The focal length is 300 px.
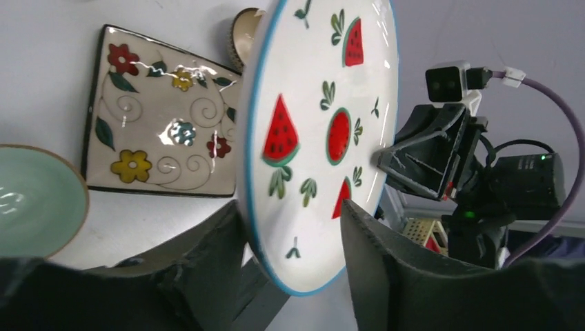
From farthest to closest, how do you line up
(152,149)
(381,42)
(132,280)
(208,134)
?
(208,134)
(152,149)
(381,42)
(132,280)

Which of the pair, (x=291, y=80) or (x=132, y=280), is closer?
(x=132, y=280)

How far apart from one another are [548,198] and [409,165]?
15.6 centimetres

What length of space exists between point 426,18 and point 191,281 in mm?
650

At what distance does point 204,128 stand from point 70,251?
0.770ft

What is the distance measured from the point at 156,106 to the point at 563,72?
2.144 ft

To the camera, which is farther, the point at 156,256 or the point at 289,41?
the point at 289,41

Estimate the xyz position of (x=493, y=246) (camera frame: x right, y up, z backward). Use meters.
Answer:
(0.248, -0.099, -0.373)

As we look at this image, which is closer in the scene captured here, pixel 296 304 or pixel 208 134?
pixel 208 134

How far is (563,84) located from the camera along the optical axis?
1.656 ft

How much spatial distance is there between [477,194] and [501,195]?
26 millimetres

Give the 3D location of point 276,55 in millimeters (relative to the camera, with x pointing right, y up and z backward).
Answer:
(-8, 47, -124)

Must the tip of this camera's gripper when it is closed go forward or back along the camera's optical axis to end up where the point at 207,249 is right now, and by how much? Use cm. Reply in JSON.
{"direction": "back", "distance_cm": 6.5}

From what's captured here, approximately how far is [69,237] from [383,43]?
1.174 ft

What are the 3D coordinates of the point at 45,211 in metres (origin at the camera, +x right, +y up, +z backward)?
(-0.269, -0.047, -0.316)

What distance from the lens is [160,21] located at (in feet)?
1.420

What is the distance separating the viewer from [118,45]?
1.251 feet

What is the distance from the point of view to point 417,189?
30.3 centimetres

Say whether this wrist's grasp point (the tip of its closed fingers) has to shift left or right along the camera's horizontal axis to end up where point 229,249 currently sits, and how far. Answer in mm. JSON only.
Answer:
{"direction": "left", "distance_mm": 22}

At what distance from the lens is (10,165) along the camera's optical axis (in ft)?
0.947

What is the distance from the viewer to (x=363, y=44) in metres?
0.204

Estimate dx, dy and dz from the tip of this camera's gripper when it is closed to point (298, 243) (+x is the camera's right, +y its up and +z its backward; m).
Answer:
(0.002, -0.026, -0.024)

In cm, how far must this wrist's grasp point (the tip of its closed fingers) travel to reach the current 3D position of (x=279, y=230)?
1.5

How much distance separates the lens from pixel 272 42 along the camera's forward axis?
4.70 inches

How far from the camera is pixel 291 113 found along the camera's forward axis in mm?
144

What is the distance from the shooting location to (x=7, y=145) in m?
0.278

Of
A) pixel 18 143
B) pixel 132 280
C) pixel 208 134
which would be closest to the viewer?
pixel 132 280
